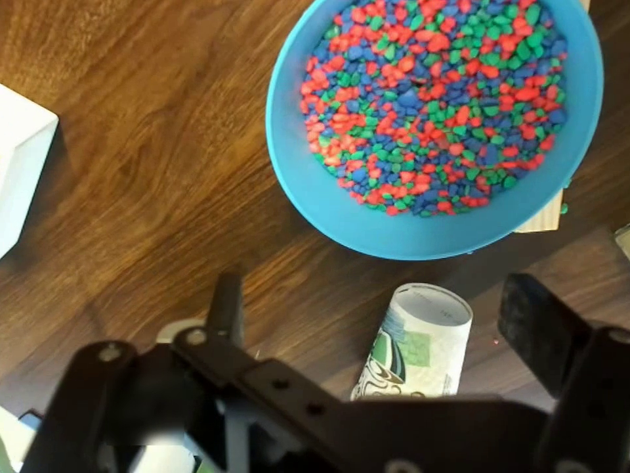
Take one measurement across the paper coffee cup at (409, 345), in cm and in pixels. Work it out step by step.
Physical size ≈ 6.7 cm
Endpoints: (375, 338), (464, 357)
Apparent size = √((464 − 375)² + (357 − 338)²) = 91 px
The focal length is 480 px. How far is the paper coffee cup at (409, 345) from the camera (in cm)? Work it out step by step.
Distance from the camera = focal length × physical size / apparent size = 480 × 6.7 / 91 = 35.3 cm
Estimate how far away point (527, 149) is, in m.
0.30
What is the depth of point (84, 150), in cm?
36.6
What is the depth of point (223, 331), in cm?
12.4
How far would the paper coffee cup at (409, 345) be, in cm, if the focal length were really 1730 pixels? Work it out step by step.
Distance from the camera = focal length × physical size / apparent size = 1730 × 6.7 / 91 = 127.4 cm
